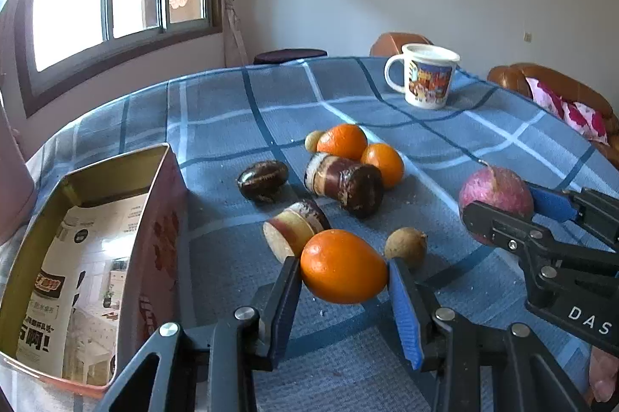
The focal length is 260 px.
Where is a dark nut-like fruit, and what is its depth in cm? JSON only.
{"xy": [263, 179], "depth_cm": 19.1}
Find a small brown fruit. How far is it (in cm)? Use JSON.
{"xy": [406, 245], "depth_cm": 14.9}
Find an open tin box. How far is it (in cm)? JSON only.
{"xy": [161, 209], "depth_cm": 14.6}
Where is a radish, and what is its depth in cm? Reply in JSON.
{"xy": [493, 188], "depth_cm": 12.9}
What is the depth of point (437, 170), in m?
0.251
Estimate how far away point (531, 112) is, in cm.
32.2
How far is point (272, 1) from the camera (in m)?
1.919
